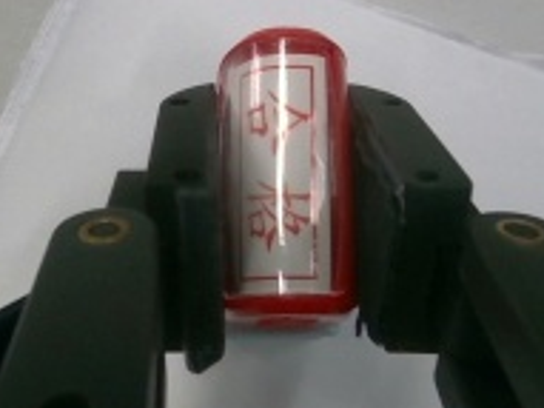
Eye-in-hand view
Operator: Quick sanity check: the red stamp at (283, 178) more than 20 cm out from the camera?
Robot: Nope.
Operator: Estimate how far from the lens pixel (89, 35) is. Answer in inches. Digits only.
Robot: 5.4
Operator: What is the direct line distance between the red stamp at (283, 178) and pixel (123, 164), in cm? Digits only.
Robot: 4.5
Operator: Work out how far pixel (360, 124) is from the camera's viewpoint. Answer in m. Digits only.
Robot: 0.105
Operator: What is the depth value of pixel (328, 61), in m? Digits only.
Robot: 0.107
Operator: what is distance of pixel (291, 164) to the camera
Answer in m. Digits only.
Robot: 0.101
